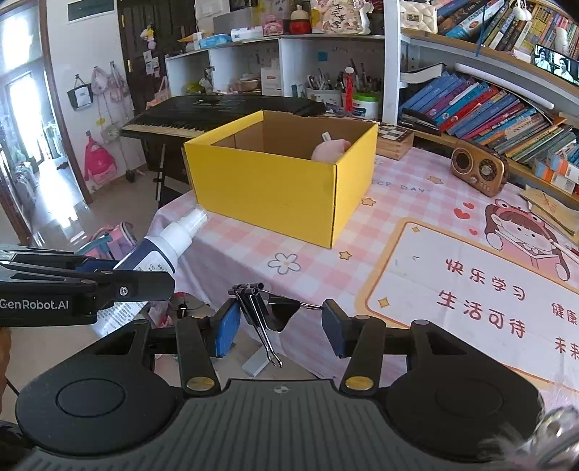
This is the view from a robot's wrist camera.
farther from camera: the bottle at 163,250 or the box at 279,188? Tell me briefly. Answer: The box is further.
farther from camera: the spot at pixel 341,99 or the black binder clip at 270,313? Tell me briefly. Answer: The spot at pixel 341,99 is further.
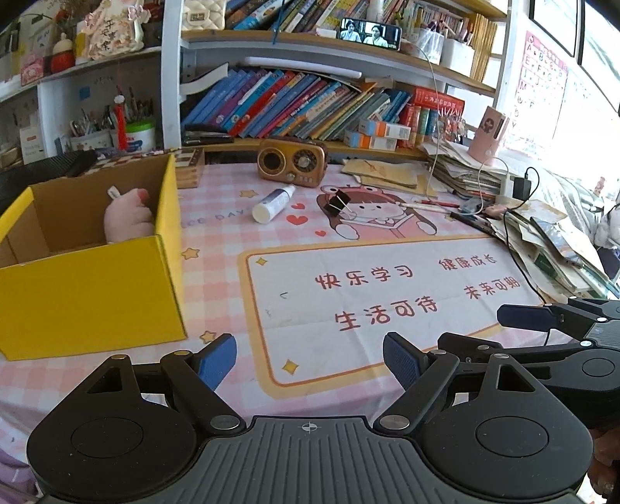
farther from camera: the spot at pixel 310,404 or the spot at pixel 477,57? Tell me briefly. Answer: The spot at pixel 477,57 is further.
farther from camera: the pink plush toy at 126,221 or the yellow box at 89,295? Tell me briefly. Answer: The pink plush toy is further.
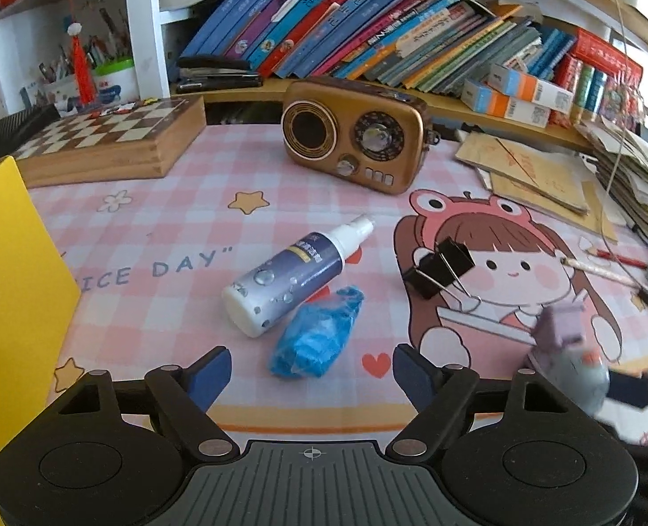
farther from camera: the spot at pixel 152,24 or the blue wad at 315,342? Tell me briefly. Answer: The spot at pixel 152,24 is further.
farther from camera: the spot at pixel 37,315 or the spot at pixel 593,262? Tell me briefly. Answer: The spot at pixel 593,262 is further.
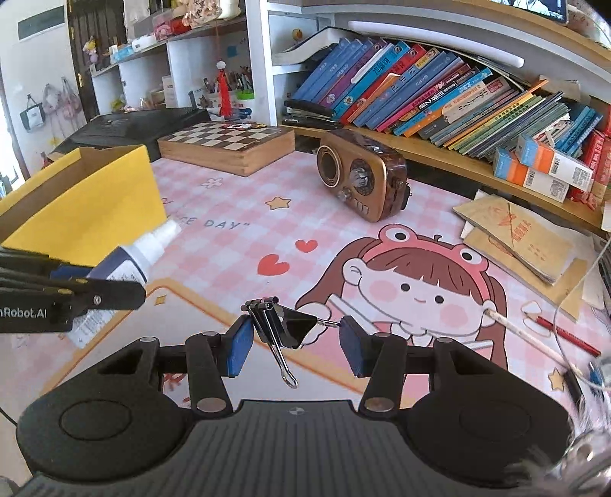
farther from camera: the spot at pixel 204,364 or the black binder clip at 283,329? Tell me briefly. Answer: The black binder clip at 283,329 is further.
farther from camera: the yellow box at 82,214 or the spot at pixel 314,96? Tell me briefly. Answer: The spot at pixel 314,96 is further.
